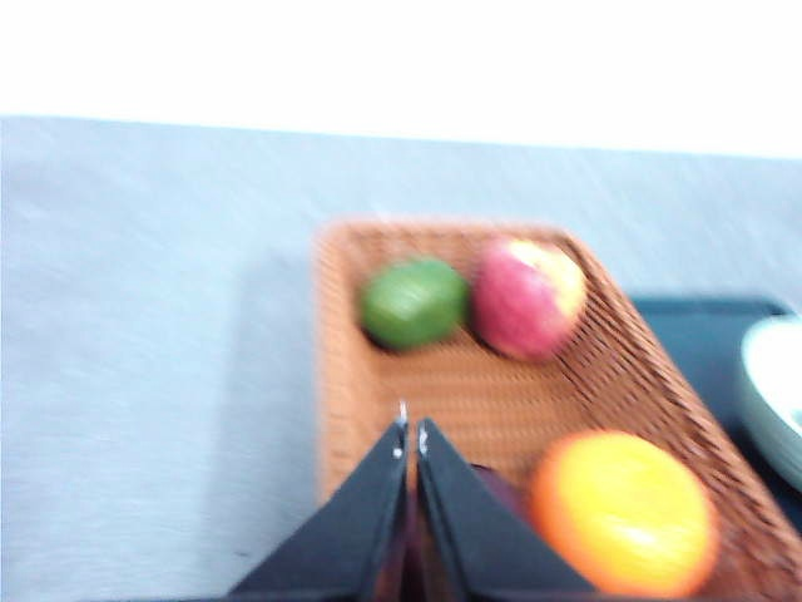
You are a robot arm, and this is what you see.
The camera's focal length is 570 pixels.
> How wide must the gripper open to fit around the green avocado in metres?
0.073
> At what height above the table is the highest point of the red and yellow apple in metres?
0.082
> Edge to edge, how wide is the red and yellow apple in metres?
0.070
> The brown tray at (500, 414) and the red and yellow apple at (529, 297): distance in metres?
0.074
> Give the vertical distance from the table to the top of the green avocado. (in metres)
0.068
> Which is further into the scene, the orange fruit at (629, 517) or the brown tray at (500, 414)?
brown tray
